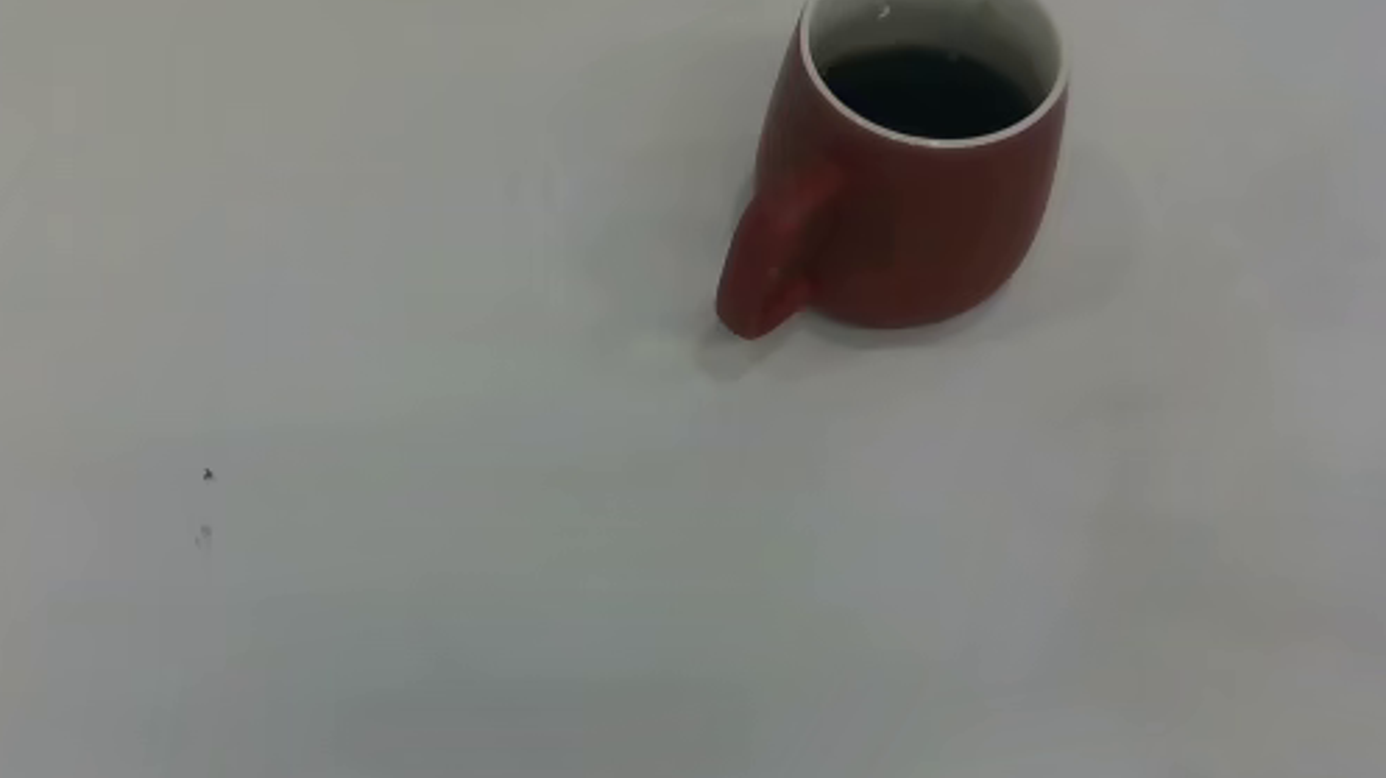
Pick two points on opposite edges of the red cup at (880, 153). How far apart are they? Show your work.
True size ≈ 9.0 cm
Opposite edges: (766, 122), (1046, 199)
Size in pixels = √((1046 - 766)² + (199 - 122)²) = 290 px
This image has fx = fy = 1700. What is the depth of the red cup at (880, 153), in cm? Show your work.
Depth = focal length · true size / size in pixels = 1700 · 9.0 / 290 = 52.8 cm
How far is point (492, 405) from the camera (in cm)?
56.1
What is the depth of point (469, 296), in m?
0.580
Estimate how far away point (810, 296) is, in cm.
56.1
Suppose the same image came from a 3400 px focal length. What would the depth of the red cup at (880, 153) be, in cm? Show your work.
Depth = focal length · true size / size in pixels = 3400 · 9.0 / 290 = 105.5 cm
